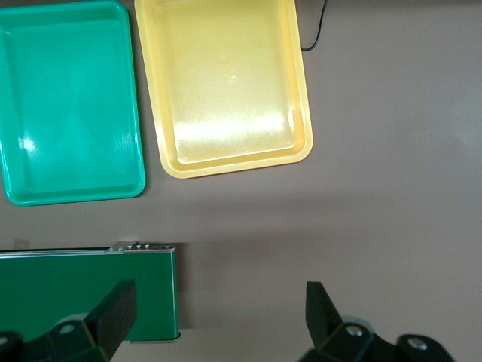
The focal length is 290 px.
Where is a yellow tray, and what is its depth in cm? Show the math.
Location: (223, 60)
Opposite edges: (149, 90), (303, 70)
Size in pixels = √((303 − 149)² + (90 − 70)²) = 155 px
True size ≈ 26.3 cm
Distance from the camera = focal length × true size ÷ size in pixels = 290 × 26.3 ÷ 155 = 49.2 cm
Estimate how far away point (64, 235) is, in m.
0.54
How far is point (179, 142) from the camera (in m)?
0.53
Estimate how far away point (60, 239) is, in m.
0.54
